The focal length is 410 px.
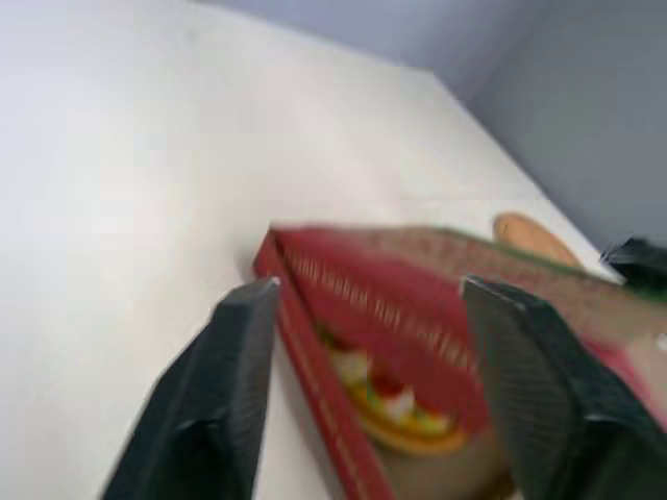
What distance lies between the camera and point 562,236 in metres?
0.697

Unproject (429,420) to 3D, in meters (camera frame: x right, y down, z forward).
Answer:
(0.055, 0.099, 0.236)

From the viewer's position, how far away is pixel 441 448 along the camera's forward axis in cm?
23.0

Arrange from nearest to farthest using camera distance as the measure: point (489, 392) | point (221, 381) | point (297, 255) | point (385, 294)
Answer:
point (221, 381), point (489, 392), point (385, 294), point (297, 255)

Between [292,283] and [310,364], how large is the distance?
52 millimetres

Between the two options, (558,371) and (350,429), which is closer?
(558,371)

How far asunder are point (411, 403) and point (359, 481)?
0.052m

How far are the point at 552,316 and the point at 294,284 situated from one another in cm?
20.2

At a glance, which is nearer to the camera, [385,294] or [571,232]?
[385,294]

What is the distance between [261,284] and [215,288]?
0.202 metres

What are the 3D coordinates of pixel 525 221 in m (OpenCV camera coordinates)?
(0.296, -0.044, 0.633)

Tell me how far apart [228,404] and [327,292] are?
7.22 inches

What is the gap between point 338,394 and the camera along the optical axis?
0.765ft

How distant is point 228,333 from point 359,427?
0.174 metres

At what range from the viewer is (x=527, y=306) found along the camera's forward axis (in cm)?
7.6

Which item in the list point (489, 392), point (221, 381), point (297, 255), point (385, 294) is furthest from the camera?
point (297, 255)

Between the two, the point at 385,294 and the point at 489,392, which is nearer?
the point at 489,392

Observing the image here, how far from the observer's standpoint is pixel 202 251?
298mm

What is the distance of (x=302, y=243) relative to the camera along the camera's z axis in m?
0.257

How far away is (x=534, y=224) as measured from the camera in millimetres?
641

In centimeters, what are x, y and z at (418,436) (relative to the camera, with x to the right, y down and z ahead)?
(4.8, 10.8, 23.4)

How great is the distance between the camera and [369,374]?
24.3cm

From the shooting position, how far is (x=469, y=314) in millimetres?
101
